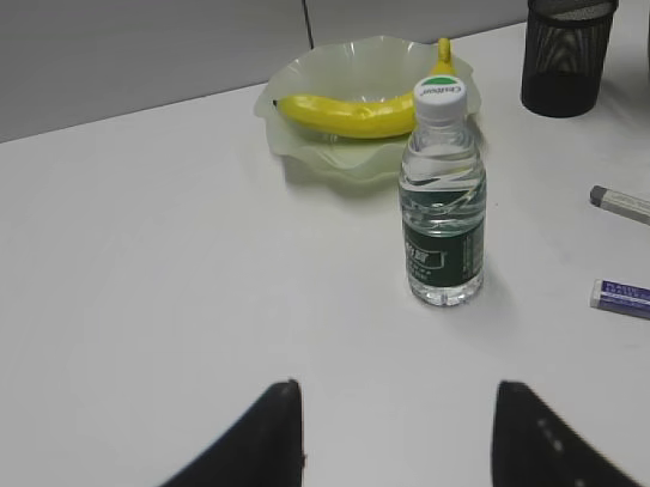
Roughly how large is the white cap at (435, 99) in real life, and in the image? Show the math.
Actual size ≈ 2.9 cm
Edges: (414, 99), (466, 99)
Size in pixels = 466 - 414 = 52 px
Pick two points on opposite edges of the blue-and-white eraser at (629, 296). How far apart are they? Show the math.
Actual size ≈ 2.1 cm
Edges: (626, 314), (632, 286)
Size in pixels = √((632 - 626)² + (314 - 286)²) = 29 px
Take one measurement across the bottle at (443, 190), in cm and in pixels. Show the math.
Actual size ≈ 5.3 cm
Edges: (400, 190), (485, 190)
Size in pixels = 485 - 400 = 85 px
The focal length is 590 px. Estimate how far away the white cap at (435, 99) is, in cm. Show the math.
Depth = focal length × actual size / size in pixels = 590 × 2.9 / 52 = 32.9 cm
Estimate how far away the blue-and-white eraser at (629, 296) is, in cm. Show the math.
Depth = focal length × actual size / size in pixels = 590 × 2.1 / 29 = 42.7 cm
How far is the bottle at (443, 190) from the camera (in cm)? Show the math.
Depth = focal length × actual size / size in pixels = 590 × 5.3 / 85 = 36.8 cm
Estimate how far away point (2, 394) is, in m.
0.424
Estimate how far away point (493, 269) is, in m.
0.461
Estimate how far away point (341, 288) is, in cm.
46.2
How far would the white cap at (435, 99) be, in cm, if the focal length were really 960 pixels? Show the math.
Depth = focal length × actual size / size in pixels = 960 × 2.9 / 52 = 53.5 cm
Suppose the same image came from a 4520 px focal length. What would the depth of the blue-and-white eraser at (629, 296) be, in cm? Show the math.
Depth = focal length × actual size / size in pixels = 4520 × 2.1 / 29 = 327.3 cm
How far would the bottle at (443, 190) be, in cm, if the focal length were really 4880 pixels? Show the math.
Depth = focal length × actual size / size in pixels = 4880 × 5.3 / 85 = 304.3 cm
